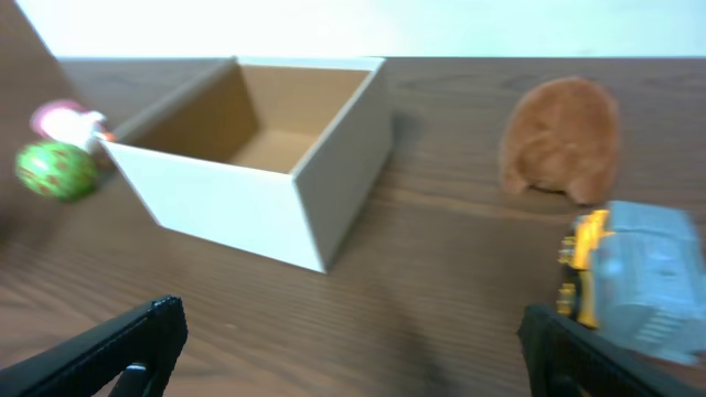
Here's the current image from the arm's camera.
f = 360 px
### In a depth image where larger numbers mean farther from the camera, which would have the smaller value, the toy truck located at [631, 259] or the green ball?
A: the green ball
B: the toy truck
B

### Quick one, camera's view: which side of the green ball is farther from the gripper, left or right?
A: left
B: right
A

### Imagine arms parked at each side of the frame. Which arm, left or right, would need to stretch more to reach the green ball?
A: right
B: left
A

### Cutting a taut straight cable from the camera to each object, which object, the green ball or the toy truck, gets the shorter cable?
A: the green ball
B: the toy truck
B

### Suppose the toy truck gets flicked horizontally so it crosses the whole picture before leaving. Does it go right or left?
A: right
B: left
B

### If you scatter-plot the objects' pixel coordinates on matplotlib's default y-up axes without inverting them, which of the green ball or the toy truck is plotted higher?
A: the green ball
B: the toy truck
B

